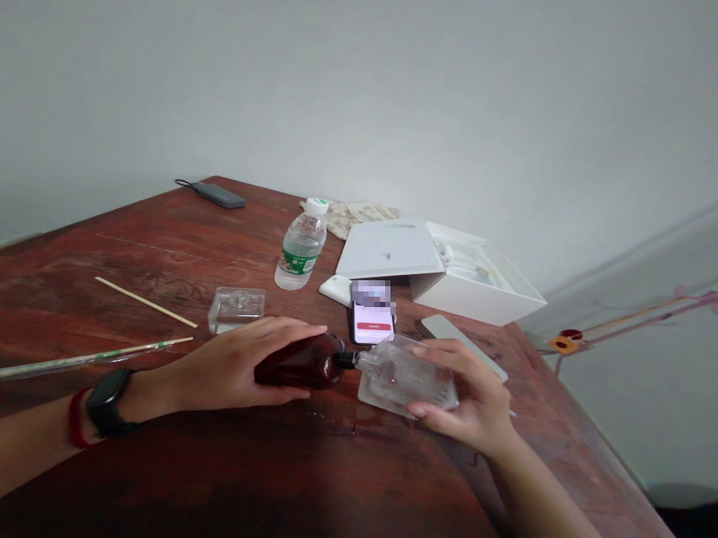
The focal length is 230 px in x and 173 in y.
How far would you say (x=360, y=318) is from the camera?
1.319 feet

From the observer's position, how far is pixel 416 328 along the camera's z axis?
18.32 inches

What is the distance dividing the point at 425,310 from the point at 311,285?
252 mm

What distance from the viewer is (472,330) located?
1.716ft

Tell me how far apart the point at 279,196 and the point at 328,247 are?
14.58 inches

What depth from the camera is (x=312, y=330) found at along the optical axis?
0.798ft

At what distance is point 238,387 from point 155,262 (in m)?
0.344

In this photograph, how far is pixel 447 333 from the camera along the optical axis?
0.459 m

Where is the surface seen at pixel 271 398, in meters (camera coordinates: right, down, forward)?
(-0.084, 0.164, 0.215)

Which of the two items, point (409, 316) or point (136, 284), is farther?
point (409, 316)

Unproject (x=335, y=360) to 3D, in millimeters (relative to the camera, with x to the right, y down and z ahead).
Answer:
(-25, 127, 243)

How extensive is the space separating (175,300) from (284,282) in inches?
6.90

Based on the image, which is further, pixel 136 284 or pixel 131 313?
pixel 136 284

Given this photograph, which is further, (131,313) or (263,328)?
(131,313)

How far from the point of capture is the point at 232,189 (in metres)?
0.723

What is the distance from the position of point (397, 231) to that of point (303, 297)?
34.6 cm

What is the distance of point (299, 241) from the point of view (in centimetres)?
35.1

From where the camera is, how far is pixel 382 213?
825 mm

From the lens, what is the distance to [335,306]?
1.431 ft

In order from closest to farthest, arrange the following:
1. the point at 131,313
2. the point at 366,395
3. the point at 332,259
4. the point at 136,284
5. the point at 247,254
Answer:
the point at 366,395
the point at 131,313
the point at 136,284
the point at 247,254
the point at 332,259

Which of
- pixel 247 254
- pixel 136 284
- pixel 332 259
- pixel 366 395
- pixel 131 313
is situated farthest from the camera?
pixel 332 259

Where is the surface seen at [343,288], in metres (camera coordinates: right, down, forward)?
(-0.031, 0.049, 0.446)

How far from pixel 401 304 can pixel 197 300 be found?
38.1 cm
